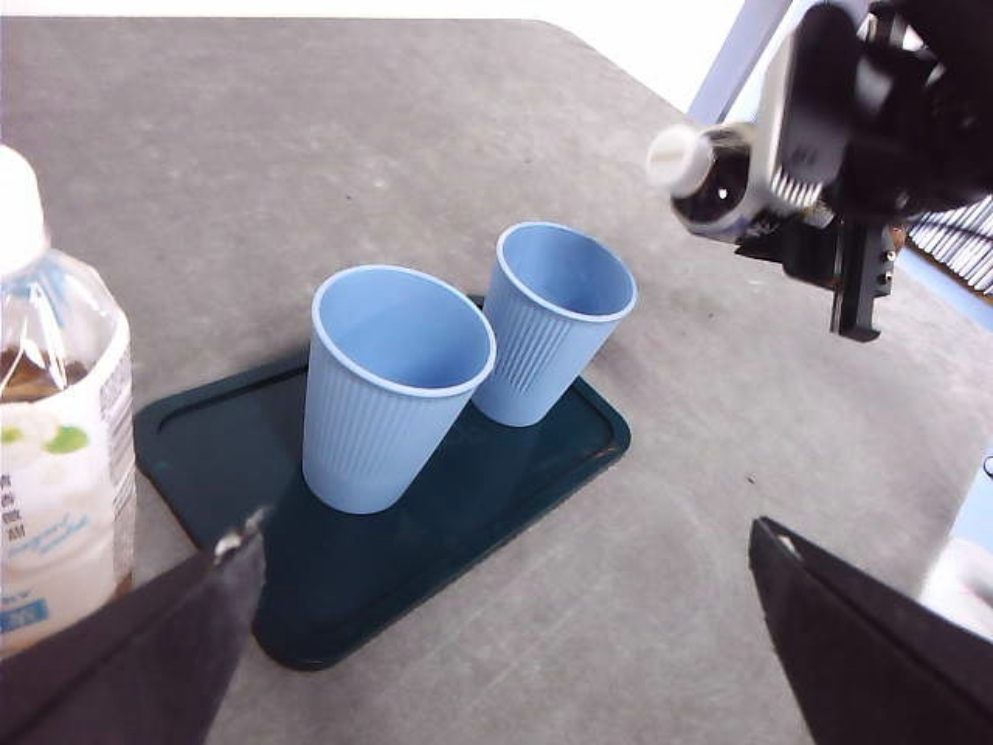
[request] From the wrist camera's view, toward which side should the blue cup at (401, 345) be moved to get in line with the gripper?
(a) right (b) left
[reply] a
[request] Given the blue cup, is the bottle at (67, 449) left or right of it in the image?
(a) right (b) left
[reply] b
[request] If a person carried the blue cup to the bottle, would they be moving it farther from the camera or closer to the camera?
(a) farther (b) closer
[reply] b
